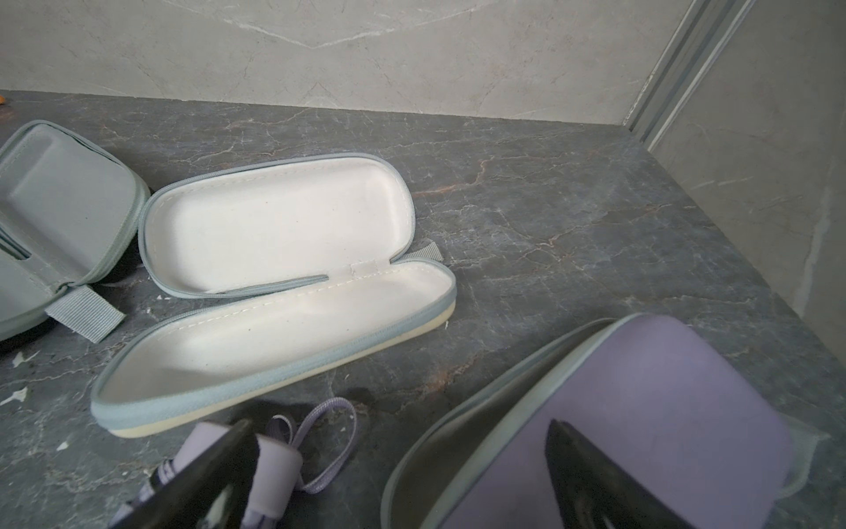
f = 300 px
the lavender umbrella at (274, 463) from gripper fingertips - 6.6cm.
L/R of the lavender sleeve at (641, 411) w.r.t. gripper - Right.
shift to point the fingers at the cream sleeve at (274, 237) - 8.9cm to the left and 1.6cm up.
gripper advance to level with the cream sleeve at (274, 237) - 11.9cm.
